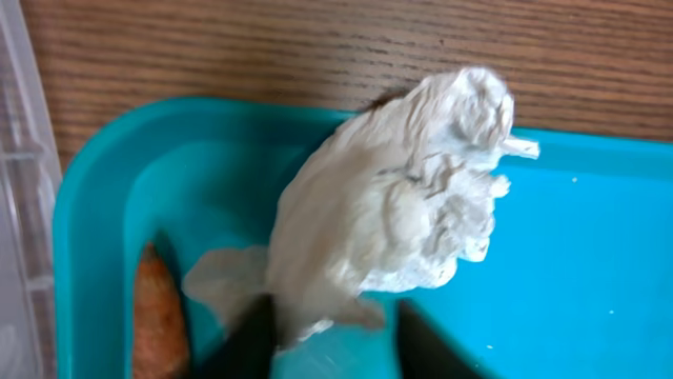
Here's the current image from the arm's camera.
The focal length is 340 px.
Depth to the spot at pixel (320,104), please. Use cm. Leave out the unit. Answer: 12.8
In terms of distance to the camera, which is greater: the napkin seen at (400,200) or the spot at pixel (24,278)? Answer: spot at pixel (24,278)
